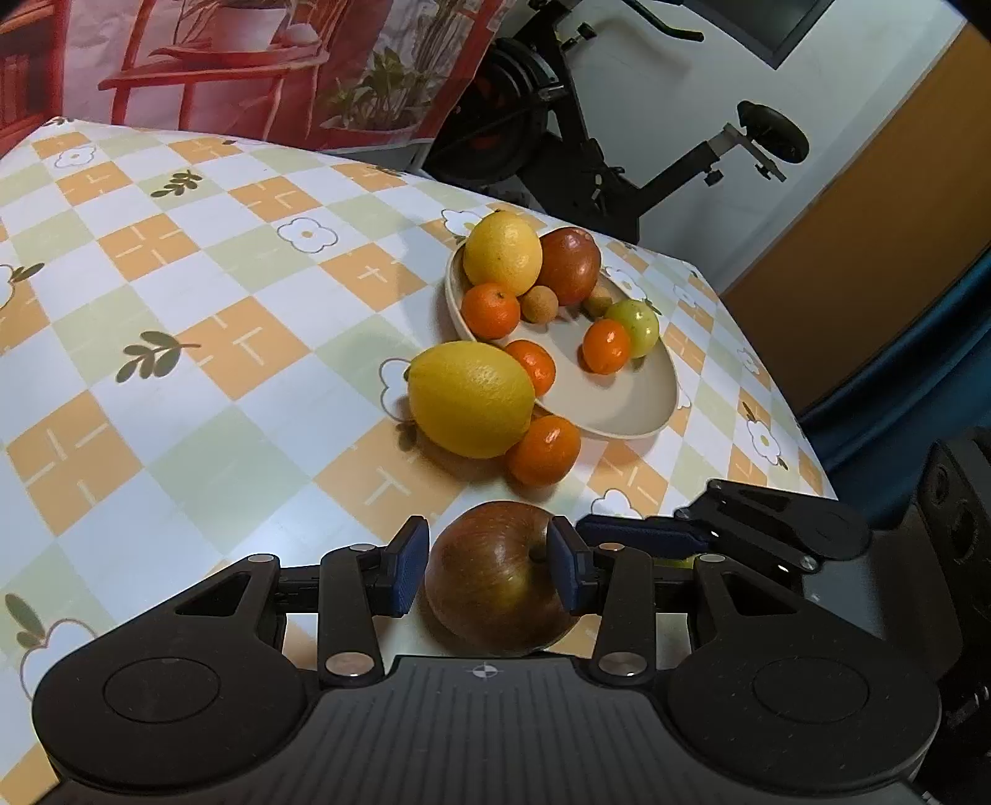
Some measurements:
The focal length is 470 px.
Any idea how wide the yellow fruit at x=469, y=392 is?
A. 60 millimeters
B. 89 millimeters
A
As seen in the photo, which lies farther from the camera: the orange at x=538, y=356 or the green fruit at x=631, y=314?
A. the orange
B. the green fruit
B
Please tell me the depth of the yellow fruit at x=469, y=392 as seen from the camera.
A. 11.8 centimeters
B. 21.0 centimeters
B
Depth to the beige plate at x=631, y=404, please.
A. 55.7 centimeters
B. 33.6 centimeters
B
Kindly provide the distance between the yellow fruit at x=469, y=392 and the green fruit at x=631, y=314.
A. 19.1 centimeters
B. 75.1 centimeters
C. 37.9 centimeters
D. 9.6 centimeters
A
